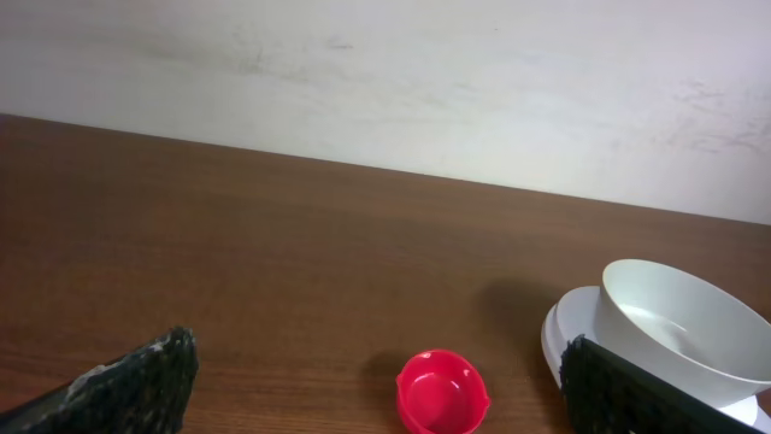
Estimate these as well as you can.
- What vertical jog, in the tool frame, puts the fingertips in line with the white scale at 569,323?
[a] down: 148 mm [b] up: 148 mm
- a
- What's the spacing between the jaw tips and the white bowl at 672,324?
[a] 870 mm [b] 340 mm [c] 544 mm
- b
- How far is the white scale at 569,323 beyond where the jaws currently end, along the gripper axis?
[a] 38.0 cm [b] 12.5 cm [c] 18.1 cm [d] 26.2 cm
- c
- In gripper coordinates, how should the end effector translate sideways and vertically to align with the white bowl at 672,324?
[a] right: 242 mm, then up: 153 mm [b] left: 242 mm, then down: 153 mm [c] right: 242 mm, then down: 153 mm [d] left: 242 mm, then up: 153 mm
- c
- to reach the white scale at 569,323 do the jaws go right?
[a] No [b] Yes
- b
